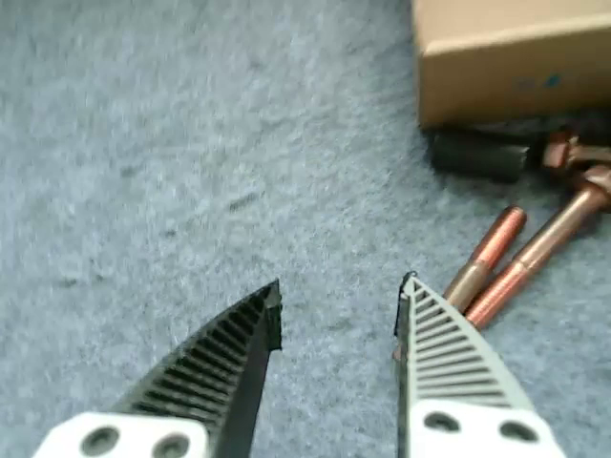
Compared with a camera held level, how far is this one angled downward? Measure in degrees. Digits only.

69

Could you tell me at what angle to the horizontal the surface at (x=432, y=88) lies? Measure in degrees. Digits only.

89

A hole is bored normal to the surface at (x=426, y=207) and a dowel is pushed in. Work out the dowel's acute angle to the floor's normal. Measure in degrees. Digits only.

0

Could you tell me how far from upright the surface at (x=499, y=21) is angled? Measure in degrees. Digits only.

82

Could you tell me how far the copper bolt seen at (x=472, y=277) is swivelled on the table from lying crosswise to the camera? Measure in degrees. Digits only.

52

